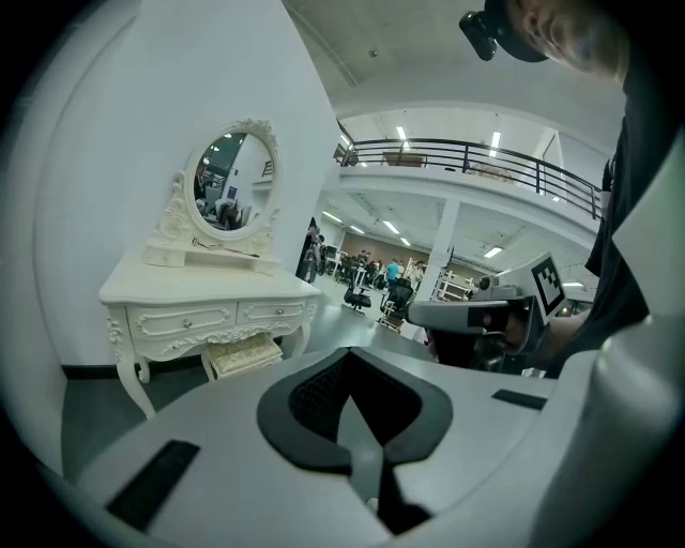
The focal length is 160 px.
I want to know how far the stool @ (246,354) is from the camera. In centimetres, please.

It's about 67.9 centimetres away.

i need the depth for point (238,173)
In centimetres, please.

I'd say 70.3 centimetres.

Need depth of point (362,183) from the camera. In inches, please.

It's 121.7 inches away.

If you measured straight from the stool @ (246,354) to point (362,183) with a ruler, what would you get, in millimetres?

Around 3401 millimetres.

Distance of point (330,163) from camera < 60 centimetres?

No

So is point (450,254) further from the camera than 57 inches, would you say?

Yes

